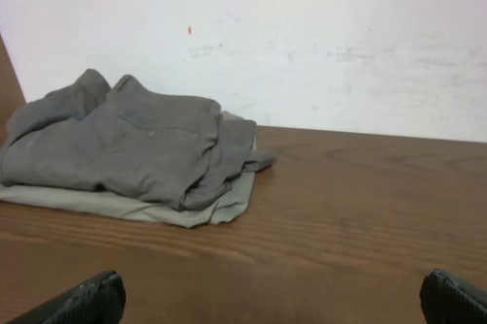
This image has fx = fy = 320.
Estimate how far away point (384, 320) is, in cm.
27.1
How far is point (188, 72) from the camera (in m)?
0.575
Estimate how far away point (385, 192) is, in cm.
44.0
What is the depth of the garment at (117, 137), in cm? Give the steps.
True size: about 34.1 cm
Endpoints: (8, 122), (272, 159)
Size in pixels = sqrt((272 - 8)^2 + (159 - 122)^2) = 267 px
Distance from the camera = focal length * true size / size in pixels = 320 * 34.1 / 267 = 40.9 cm
